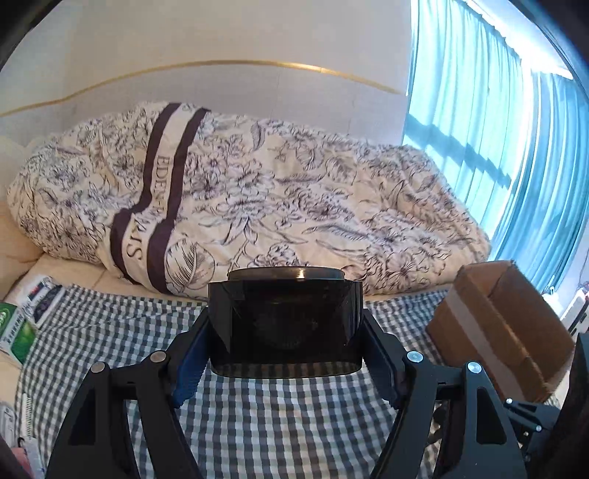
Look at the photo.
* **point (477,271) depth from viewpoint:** 26.4 centimetres
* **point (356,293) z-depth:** 9.9 centimetres
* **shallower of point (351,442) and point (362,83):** point (351,442)
